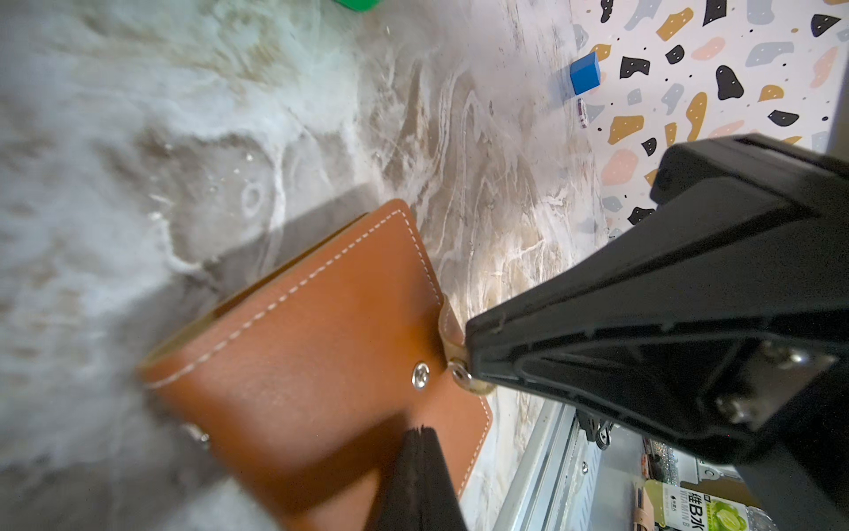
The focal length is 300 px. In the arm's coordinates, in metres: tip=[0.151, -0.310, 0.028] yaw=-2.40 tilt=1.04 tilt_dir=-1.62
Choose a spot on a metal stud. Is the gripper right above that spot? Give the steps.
Metal stud: at (420, 375)
Spot straight below the gripper: (382, 433)
Offset right in the image ≈ 0.001 m
Offset up in the image ≈ 0.019 m
Image right, in the arm's axes = (cos(yaw), sin(yaw)) = (cos(-2.40), sin(-2.40)) = (-0.737, -0.675)
Image up, in the arm's axes = (-sin(yaw), cos(yaw)) = (0.675, -0.737)
Move = offset right · image right + offset up · image up = 0.001 · (-0.737, -0.675) + 0.019 · (0.675, -0.737) = (0.012, -0.015) m
Goal = tip + move = (0.151, -0.310) + (0.012, -0.015) = (0.163, -0.325) m
Distance to move = √(0.012² + (-0.015)²) = 0.019 m
Lined up (within 0.02 m)? 0.019 < 0.02, so yes
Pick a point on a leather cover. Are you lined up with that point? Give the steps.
Leather cover: at (322, 350)
Spot straight below the gripper: (382, 433)
Offset right in the image ≈ -0.035 m
Offset up in the image ≈ 0.030 m
Image right, in the arm's axes = (cos(yaw), sin(yaw)) = (cos(-2.40), sin(-2.40)) = (-0.737, -0.675)
Image up, in the arm's axes = (-sin(yaw), cos(yaw)) = (0.675, -0.737)
Move = offset right · image right + offset up · image up = -0.035 · (-0.737, -0.675) + 0.030 · (0.675, -0.737) = (0.046, 0.002) m
Goal = tip + move = (0.151, -0.310) + (0.046, 0.002) = (0.197, -0.308) m
Distance to move = √(0.046² + 0.002²) = 0.046 m
Lined up (within 0.02 m)? 0.046 ≥ 0.02, so no
